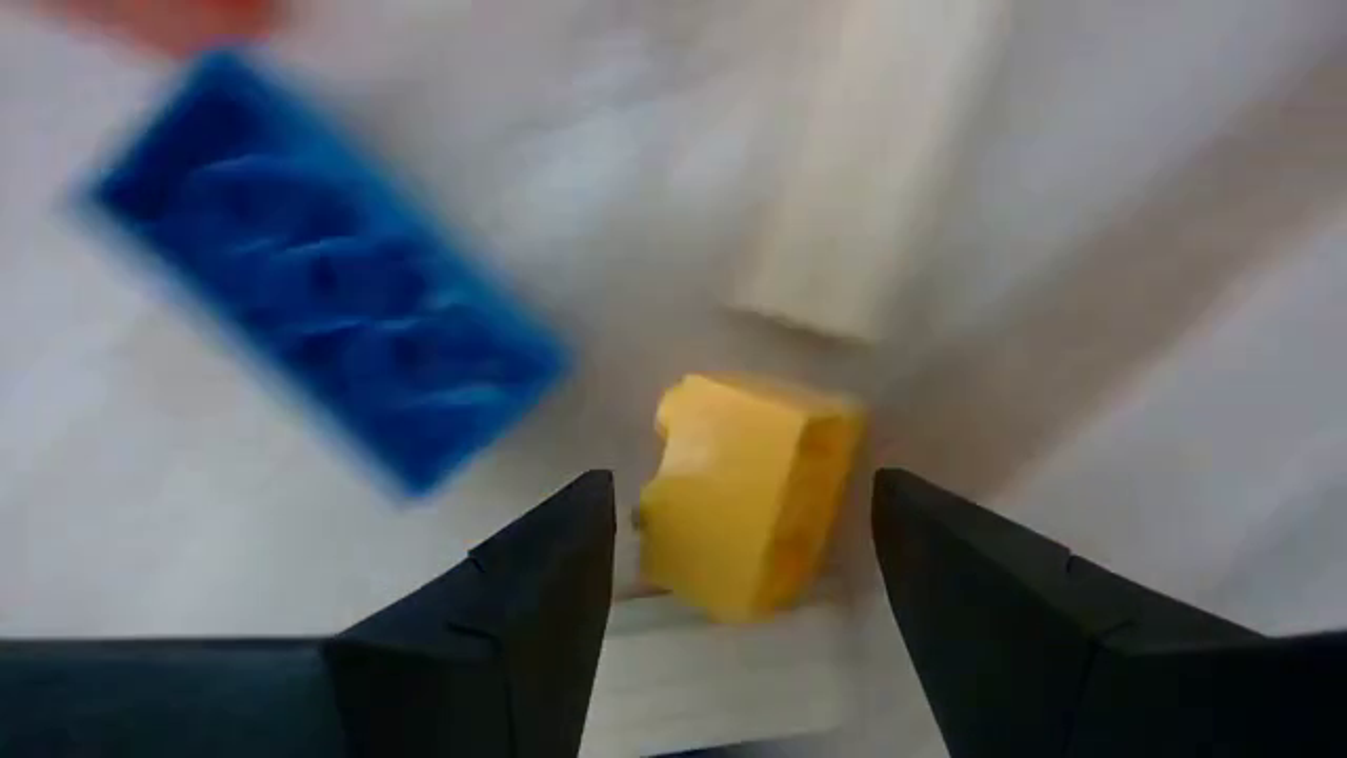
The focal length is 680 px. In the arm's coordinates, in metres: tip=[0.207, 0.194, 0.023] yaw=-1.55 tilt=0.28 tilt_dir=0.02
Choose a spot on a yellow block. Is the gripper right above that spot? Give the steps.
Yellow block: pixel (748, 489)
Spot straight below the gripper: (742, 504)
Gap right in the image ≈ -0.001 m
Gap up in the image ≈ 0.006 m
Image right, in the arm's axes = (cos(yaw), sin(yaw)) = (cos(-1.55), sin(-1.55)) = (0.021, -1.000)
Image up, in the arm's axes = (-sin(yaw), cos(yaw)) = (1.000, 0.021)
Move = gap right × image right + gap up × image up = -0.001 × (0.021, -1.000) + 0.006 × (1.000, 0.021) = (0.006, 0.001) m
Goal = tip + move = (0.207, 0.194) + (0.006, 0.001) = (0.213, 0.195) m
Length of the move = √(0.006² + 0.001²) = 0.006 m
Lined up (within 0.02 m)? 0.006 < 0.02, so yes
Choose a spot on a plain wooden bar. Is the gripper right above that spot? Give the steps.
Plain wooden bar: pixel (863, 169)
Spot straight below the gripper: (742, 504)
Gap right in the image ≈ 0.019 m
Gap up in the image ≈ 0.054 m
Image right, in the arm's axes = (cos(yaw), sin(yaw)) = (cos(-1.55), sin(-1.55)) = (0.021, -1.000)
Image up, in the arm's axes = (-sin(yaw), cos(yaw)) = (1.000, 0.021)
Move = gap right × image right + gap up × image up = 0.019 × (0.021, -1.000) + 0.054 × (1.000, 0.021) = (0.054, -0.018) m
Goal = tip + move = (0.207, 0.194) + (0.054, -0.018) = (0.261, 0.176) m
Length of the move = √(0.054² + (-0.018)²) = 0.057 m
Lined up (within 0.02 m)? 0.057 ≥ 0.02, so no
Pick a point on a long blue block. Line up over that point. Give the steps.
Long blue block: pixel (318, 262)
Spot straight below the gripper: (742, 504)
Gap right in the image ≈ -0.063 m
Gap up in the image ≈ 0.038 m
Image right, in the arm's axes = (cos(yaw), sin(yaw)) = (cos(-1.55), sin(-1.55)) = (0.021, -1.000)
Image up, in the arm's axes = (-sin(yaw), cos(yaw)) = (1.000, 0.021)
Move = gap right × image right + gap up × image up = -0.063 × (0.021, -1.000) + 0.038 × (1.000, 0.021) = (0.037, 0.064) m
Goal = tip + move = (0.207, 0.194) + (0.037, 0.064) = (0.244, 0.258) m
Length of the move = √(0.037² + 0.064²) = 0.074 m
Lined up before moving (within 0.02 m)? 0.074 ≥ 0.02, so no
